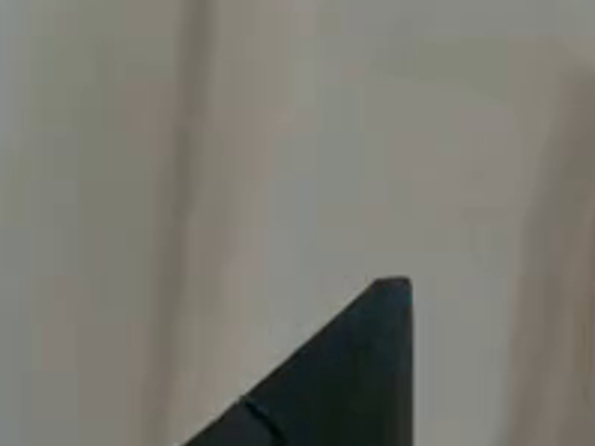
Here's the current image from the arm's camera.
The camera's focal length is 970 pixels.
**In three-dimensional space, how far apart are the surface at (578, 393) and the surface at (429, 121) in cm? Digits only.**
5.0

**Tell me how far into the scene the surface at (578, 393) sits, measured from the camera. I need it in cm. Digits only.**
15.2

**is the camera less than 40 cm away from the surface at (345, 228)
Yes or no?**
Yes.

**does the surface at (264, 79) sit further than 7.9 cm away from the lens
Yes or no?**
Yes.

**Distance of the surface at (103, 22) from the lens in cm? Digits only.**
15.4

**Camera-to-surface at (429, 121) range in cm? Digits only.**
14.9

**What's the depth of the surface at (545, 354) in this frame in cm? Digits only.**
15.2

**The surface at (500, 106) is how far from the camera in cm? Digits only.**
14.6

